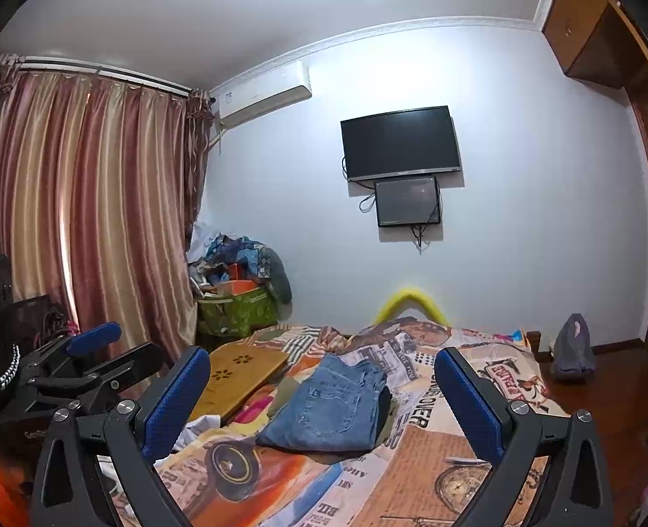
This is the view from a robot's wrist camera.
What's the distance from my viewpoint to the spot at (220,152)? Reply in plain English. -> Close to 218 centimeters.
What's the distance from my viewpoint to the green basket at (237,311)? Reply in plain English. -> Close to 170 centimeters.
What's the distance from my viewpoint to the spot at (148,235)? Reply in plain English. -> Close to 161 centimeters.
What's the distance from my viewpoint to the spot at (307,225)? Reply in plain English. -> Close to 193 centimeters.
